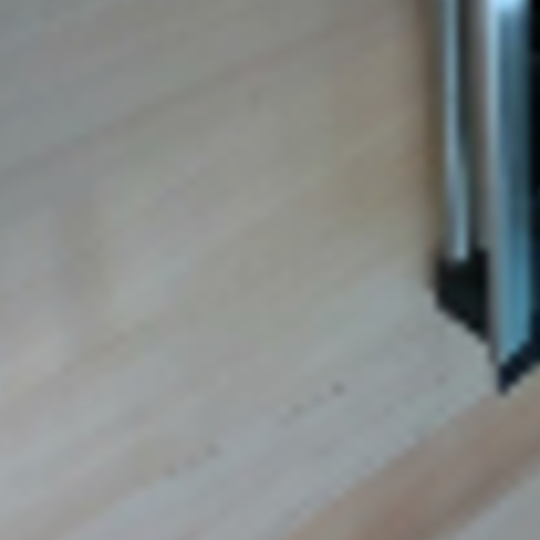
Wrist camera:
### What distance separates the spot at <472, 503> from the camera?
roughly 0.453 metres

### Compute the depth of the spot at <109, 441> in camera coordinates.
roughly 0.372 metres

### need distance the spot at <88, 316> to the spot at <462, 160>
roughly 0.124 metres

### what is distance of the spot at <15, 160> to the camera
roughly 0.338 metres

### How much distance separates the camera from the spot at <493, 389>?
roughly 0.446 metres

